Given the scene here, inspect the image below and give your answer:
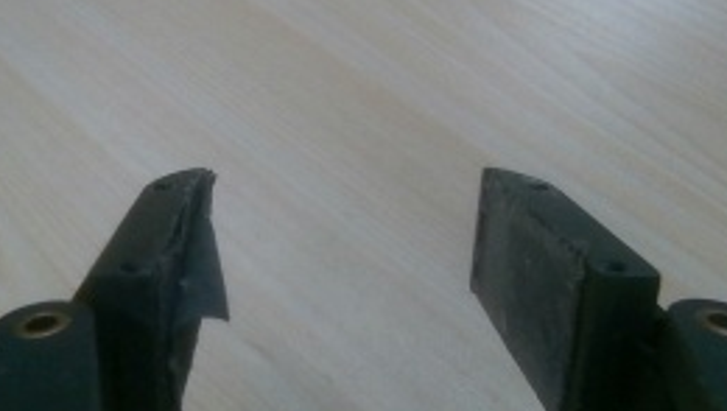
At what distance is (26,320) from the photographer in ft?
0.213

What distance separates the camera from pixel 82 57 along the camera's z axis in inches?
7.98

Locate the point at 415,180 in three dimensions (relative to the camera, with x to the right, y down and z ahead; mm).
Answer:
(16, -8, 200)

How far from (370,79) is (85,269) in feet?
0.377

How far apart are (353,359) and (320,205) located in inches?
1.89

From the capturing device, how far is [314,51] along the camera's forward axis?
8.63 inches

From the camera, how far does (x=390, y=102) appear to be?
0.214 metres

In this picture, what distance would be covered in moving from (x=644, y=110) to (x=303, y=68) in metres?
0.123

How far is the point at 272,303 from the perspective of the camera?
0.569 feet

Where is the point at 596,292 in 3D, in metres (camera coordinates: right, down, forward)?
(0.027, 0.010, 0.076)

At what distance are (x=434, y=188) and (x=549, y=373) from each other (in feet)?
0.389

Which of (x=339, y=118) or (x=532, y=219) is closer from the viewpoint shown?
(x=532, y=219)

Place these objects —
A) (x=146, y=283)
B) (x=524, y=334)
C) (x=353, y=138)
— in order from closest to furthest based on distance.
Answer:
1. (x=146, y=283)
2. (x=524, y=334)
3. (x=353, y=138)

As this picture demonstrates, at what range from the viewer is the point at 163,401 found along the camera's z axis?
73mm

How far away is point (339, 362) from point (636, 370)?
101 millimetres

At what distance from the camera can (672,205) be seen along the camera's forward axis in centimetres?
21.1

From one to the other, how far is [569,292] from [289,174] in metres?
0.127

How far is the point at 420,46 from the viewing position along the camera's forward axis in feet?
0.749

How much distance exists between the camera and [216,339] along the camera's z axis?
16.6 cm

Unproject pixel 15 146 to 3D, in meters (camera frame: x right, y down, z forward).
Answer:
(-0.112, -0.019, 0.183)

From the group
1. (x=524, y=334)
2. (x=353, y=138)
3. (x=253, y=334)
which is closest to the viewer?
(x=524, y=334)

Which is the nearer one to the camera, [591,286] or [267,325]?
[591,286]

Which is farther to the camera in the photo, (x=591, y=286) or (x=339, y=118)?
(x=339, y=118)
